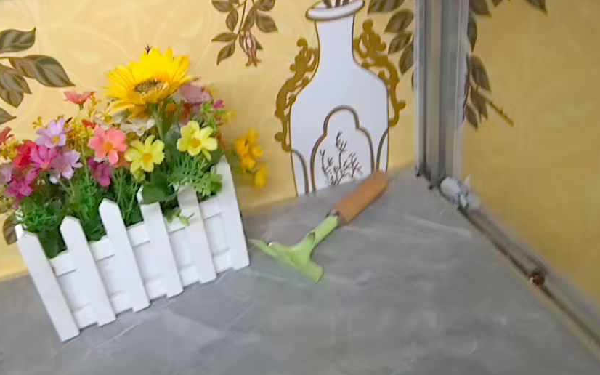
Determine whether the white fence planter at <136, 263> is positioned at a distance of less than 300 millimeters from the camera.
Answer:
No.
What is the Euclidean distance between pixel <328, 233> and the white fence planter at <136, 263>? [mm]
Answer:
211 millimeters.
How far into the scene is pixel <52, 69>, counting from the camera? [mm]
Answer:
482 millimeters.
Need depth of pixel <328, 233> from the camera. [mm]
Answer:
552 millimeters.
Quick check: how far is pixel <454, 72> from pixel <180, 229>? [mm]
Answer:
349 millimeters.
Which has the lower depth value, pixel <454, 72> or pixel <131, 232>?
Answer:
Pixel <131, 232>.
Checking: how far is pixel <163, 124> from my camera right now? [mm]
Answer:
403 millimeters.
